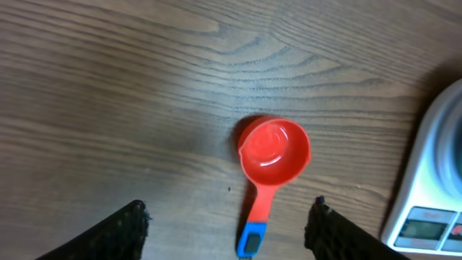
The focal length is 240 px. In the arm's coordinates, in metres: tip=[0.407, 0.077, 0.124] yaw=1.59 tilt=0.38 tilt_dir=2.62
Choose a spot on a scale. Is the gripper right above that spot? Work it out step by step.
Scale: pixel (422, 230)
Spot straight below the gripper: (203, 147)
Gap right in the image ≈ 0.252 m
Gap up in the image ≈ -0.105 m
Image right, in the arm's axes = (cos(yaw), sin(yaw)) = (cos(1.59), sin(1.59)) = (-0.019, 1.000)
Image up, in the arm's axes = (-sin(yaw), cos(yaw)) = (-1.000, -0.019)
Move = gap right × image right + gap up × image up = 0.252 × (-0.019, 1.000) + (-0.105) × (-1.000, -0.019) = (0.100, 0.254) m
Target = tip + move = (0.407, 0.077) + (0.100, 0.254) = (0.507, 0.331) m
Distance to move = √(0.100² + 0.254²) = 0.273 m
Lined up (within 0.02 m)? 0.273 ≥ 0.02, so no
